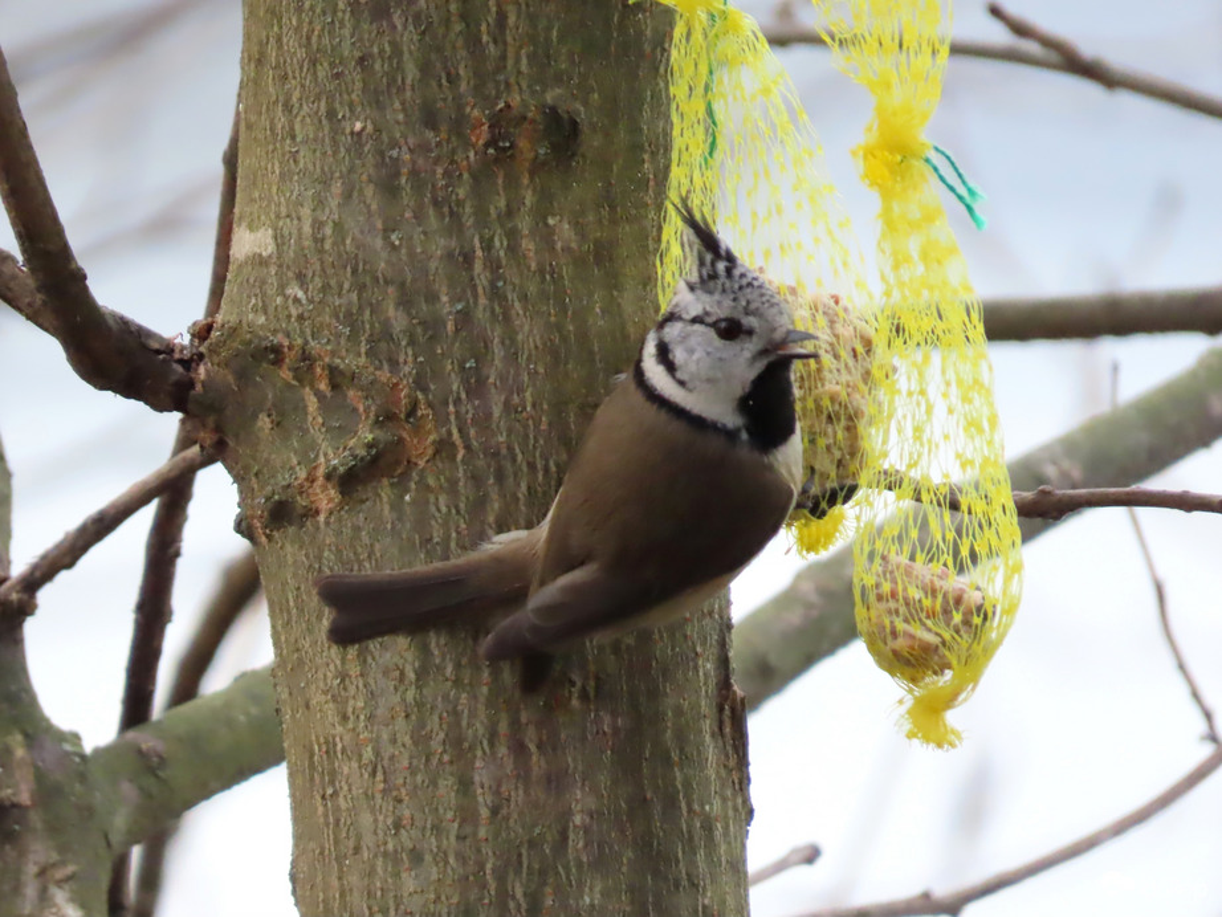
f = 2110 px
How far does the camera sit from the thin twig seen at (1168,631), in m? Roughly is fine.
Maybe 0.48 meters.
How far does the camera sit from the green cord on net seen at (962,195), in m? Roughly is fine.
Maybe 0.41 meters.
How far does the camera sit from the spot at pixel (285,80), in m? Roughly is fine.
Maybe 0.38 meters.
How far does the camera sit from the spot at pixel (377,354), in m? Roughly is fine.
Maybe 0.37 meters.
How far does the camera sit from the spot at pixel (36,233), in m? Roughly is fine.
Maybe 0.36 meters.
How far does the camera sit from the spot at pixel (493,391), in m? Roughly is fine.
Maybe 0.37 meters.
